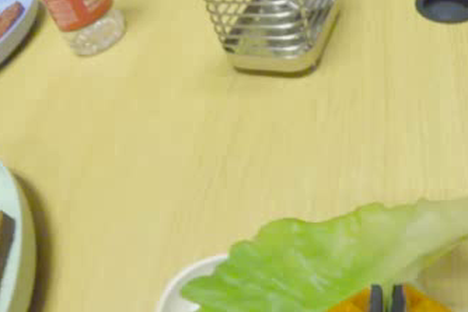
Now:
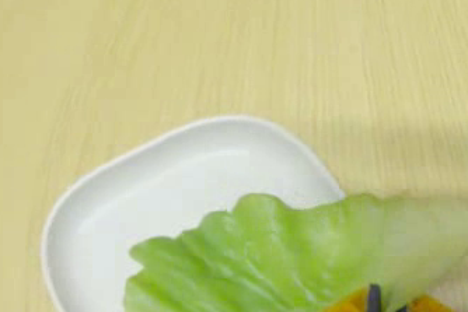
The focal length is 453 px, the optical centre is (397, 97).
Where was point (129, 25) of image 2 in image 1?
[238, 142]
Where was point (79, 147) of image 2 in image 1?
[195, 265]
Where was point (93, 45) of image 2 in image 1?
[202, 160]
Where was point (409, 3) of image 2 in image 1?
out of view
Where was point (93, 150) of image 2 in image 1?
[209, 270]
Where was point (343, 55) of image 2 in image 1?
[451, 185]
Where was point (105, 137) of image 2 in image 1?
[221, 258]
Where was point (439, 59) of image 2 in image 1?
out of view
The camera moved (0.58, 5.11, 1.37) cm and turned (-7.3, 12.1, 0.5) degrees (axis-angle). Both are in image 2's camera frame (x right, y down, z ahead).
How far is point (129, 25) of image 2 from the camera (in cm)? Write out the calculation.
Same point in image 1: (238, 142)
Lens distortion: too large to triangulate
Estimated depth ≈ 24.2 cm
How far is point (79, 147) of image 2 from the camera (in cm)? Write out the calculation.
Same point in image 1: (195, 265)
Lens distortion: too large to triangulate
Estimated depth ≈ 18.2 cm
